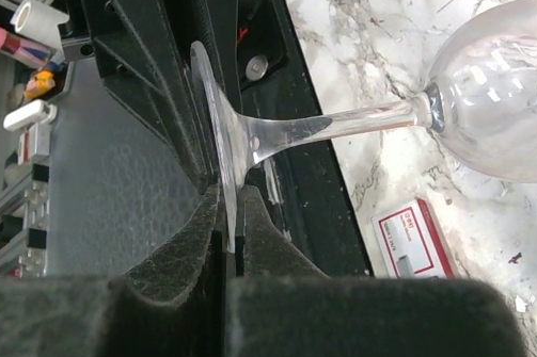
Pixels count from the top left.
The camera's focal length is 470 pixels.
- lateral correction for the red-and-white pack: Right by 108mm.
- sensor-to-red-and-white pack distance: 311mm.
